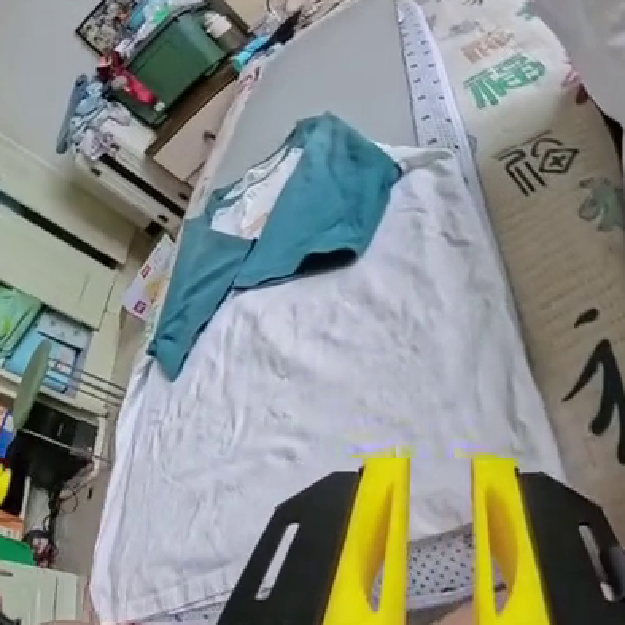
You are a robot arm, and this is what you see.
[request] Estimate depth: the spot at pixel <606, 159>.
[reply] about 35.9 centimeters
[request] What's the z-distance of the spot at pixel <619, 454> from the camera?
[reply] about 22.0 centimeters
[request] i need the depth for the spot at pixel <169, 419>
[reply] about 58.4 centimeters
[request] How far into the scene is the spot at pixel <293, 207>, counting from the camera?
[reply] about 64.6 centimeters
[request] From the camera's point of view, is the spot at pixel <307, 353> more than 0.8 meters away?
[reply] no
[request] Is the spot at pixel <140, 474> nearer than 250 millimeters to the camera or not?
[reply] no
